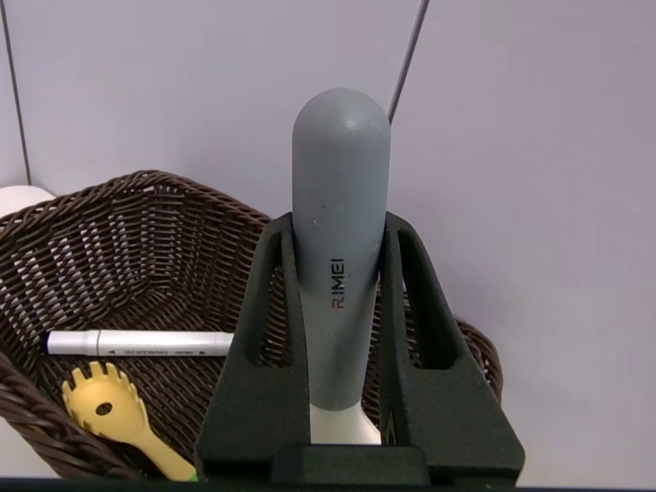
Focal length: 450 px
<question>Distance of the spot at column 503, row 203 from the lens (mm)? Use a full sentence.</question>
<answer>Seen from the camera, the spot at column 503, row 203 lies at a depth of 249 millimetres.</answer>
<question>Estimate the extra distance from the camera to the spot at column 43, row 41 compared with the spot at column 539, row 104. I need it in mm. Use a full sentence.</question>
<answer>The camera's distance to the spot at column 43, row 41 is greater than its distance to the spot at column 539, row 104 by 194 millimetres.</answer>
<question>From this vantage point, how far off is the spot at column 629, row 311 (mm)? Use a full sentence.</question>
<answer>The z-distance from the camera to the spot at column 629, row 311 is 236 millimetres.</answer>
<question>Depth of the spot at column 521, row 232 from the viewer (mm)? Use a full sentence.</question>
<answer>The estimated depth of the spot at column 521, row 232 from the camera is 249 millimetres.</answer>
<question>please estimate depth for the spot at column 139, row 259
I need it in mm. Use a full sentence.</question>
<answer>The z-distance from the camera to the spot at column 139, row 259 is 367 millimetres.</answer>
